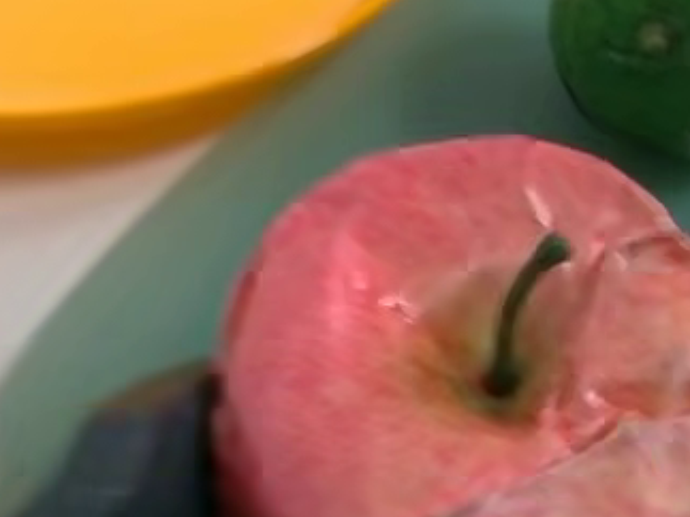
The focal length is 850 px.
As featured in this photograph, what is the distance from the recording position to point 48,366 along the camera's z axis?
0.533ft

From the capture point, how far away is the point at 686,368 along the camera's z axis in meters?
0.077

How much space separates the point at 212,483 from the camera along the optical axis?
8.3cm

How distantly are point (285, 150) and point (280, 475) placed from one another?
130mm

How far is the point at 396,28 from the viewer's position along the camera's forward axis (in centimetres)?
22.0

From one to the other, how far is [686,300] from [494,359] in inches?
0.83

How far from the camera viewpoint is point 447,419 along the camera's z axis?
7.5 cm

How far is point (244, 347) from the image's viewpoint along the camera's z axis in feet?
0.271

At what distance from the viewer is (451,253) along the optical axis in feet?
0.289

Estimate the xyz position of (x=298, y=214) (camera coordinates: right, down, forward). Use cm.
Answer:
(-0.5, -0.5, 9.2)

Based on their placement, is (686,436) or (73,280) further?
(73,280)

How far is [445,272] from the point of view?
8.7 centimetres

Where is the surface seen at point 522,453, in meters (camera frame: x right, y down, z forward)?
(0.015, 0.017, 0.072)

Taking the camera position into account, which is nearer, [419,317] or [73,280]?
[419,317]
